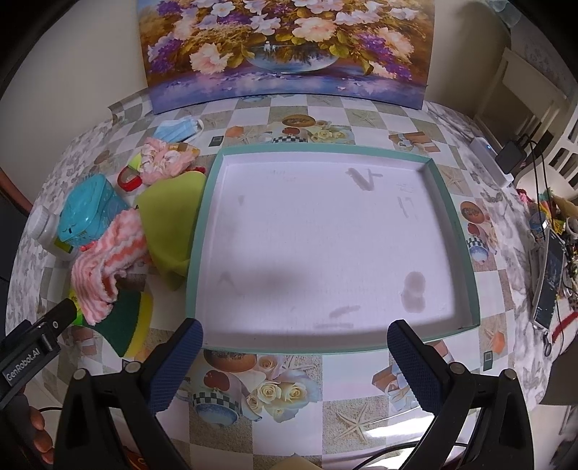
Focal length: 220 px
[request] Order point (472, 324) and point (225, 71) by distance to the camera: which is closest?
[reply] point (472, 324)
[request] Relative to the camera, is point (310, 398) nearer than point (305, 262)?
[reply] yes
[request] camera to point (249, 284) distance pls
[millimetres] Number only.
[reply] 214
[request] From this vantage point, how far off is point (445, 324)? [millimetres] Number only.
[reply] 194
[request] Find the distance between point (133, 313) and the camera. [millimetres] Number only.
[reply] 176
